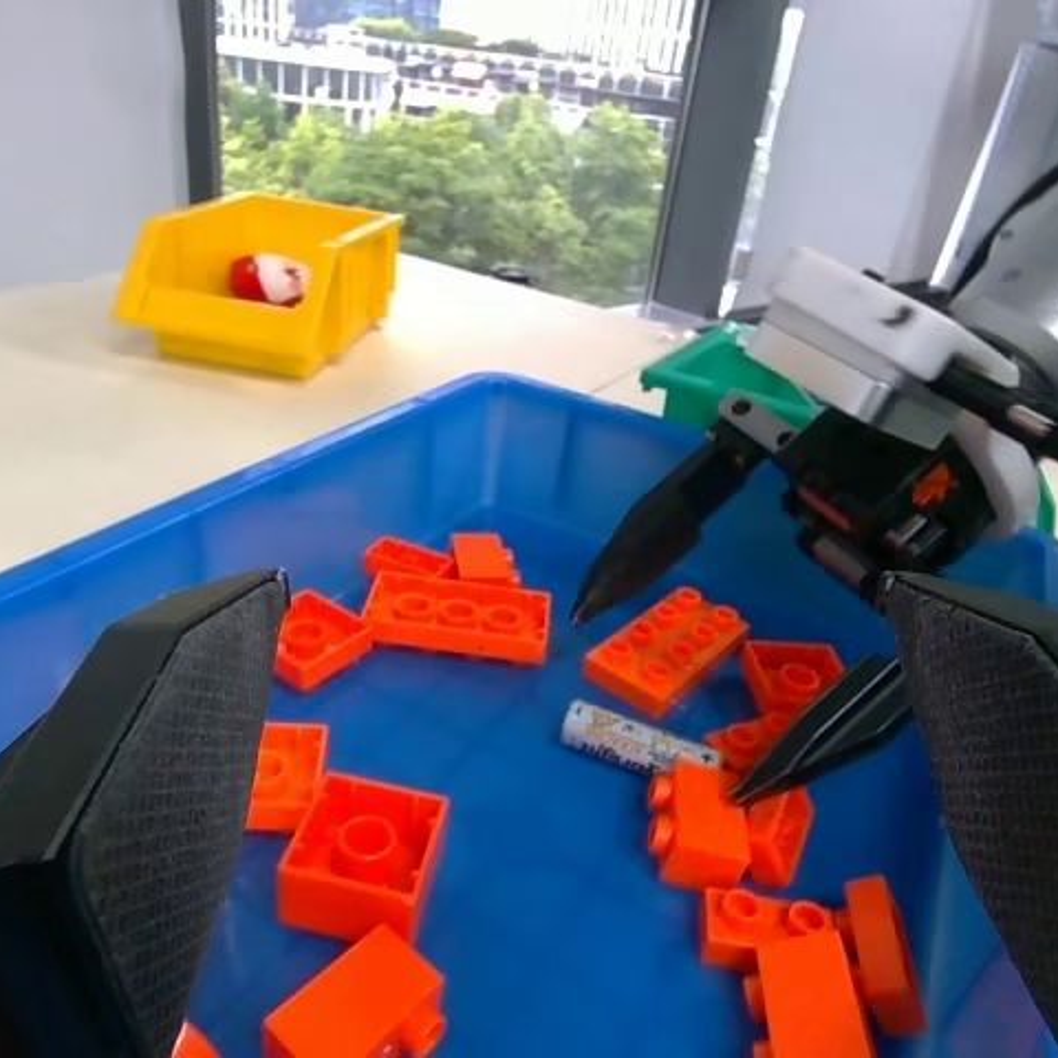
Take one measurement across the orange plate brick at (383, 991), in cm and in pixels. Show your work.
Physical span ≈ 2.9 cm
Edges: (296, 991), (441, 991)
Span in pixels = 441 - 296 = 145 px
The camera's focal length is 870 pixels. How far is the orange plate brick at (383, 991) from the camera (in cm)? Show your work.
Depth = focal length * physical span / span in pixels = 870 * 2.9 / 145 = 17.4 cm
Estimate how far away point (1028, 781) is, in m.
0.071
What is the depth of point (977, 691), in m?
0.080
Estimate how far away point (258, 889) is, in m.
0.206
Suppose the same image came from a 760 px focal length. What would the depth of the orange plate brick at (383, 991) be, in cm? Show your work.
Depth = focal length * physical span / span in pixels = 760 * 2.9 / 145 = 15.2 cm
